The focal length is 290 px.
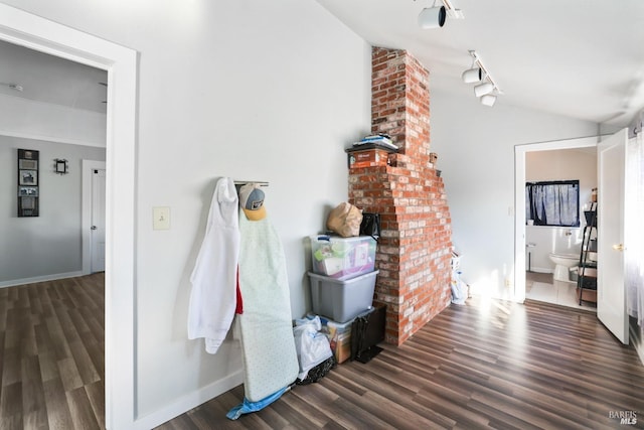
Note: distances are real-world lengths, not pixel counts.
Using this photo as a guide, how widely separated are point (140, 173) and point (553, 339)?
148 inches

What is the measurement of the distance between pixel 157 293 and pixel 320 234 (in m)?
1.43

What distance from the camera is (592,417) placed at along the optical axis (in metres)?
1.76

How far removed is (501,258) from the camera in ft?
13.4

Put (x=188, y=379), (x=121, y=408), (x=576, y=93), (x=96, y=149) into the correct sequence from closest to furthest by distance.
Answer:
(x=121, y=408) < (x=188, y=379) < (x=576, y=93) < (x=96, y=149)

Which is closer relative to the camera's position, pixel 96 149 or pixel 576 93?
pixel 576 93

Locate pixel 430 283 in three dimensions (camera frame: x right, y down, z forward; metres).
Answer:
(1.23, 0.78, 3.30)

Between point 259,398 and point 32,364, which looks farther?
point 32,364

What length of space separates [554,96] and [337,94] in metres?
2.19

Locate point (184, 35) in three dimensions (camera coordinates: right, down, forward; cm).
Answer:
(-85, -111, 179)

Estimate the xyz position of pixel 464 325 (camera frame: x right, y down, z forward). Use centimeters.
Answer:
(154, 120, 314)

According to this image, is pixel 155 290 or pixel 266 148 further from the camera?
pixel 266 148

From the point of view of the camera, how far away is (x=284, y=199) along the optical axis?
2416 mm

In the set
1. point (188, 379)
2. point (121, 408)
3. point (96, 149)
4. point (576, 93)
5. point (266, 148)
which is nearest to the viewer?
point (121, 408)

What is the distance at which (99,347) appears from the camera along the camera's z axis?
262 cm

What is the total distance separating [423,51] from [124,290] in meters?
3.27

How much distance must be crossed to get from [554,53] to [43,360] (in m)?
4.66

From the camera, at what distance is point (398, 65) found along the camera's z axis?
3.16 metres

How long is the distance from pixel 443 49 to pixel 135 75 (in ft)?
8.43

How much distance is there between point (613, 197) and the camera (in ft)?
9.67

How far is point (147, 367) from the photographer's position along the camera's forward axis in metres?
1.68

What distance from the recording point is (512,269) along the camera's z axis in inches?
157

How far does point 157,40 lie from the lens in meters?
1.69
